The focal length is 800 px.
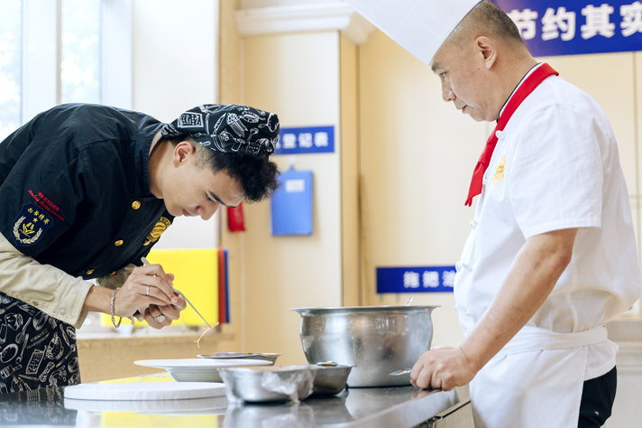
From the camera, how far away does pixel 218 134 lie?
1.59 m

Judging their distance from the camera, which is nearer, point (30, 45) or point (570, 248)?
point (570, 248)

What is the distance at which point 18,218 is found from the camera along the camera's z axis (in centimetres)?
148

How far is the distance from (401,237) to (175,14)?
1.69 m

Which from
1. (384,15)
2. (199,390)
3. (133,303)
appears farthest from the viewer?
(384,15)

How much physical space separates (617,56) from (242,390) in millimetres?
3749

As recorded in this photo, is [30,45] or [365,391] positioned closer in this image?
[365,391]

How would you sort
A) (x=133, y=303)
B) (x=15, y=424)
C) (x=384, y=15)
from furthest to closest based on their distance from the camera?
1. (x=384, y=15)
2. (x=133, y=303)
3. (x=15, y=424)

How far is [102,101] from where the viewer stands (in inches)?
160

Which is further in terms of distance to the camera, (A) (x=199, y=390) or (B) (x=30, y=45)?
(B) (x=30, y=45)

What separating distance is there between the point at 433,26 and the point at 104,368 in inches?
89.3

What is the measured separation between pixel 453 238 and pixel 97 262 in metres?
2.92

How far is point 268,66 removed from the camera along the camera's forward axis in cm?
436

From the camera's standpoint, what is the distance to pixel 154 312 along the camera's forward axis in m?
1.60

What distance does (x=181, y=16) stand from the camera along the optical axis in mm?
4120

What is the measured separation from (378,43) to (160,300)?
3320 millimetres

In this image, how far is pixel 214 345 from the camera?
3978mm

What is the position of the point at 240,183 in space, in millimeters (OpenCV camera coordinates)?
(-166, -62, 1653)

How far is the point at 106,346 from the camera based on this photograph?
3.31 metres

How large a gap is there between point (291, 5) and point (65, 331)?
2.94 m

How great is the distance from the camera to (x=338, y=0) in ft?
14.0

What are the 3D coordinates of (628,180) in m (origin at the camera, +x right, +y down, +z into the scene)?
(1.59, -0.17, 4.26)

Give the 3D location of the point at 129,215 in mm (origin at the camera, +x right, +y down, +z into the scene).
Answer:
(-408, 3, 1694)
